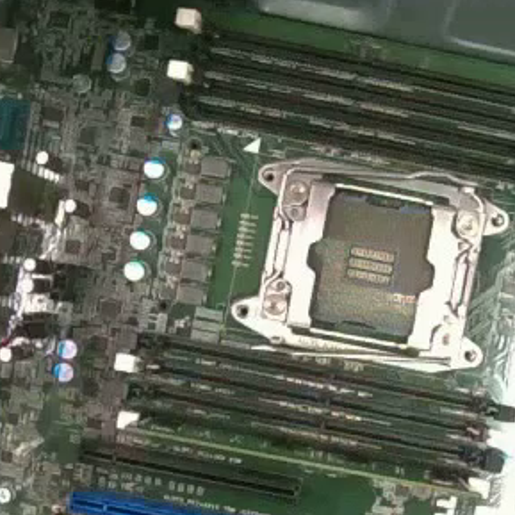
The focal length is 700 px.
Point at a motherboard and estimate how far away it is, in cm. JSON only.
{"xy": [305, 277], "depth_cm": 27.9}
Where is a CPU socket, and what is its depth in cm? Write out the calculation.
Pixel: (373, 250)
Opposite edges: (353, 356), (386, 172)
Size in pixels = sqrt((386 - 353)**2 + (356 - 172)**2) = 187 px
Actual size ~ 7.6 cm
Depth = focal length * actual size / size in pixels = 700 * 7.6 / 187 = 28.4 cm
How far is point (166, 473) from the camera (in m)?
0.280
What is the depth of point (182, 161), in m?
0.285
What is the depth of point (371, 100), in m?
0.282
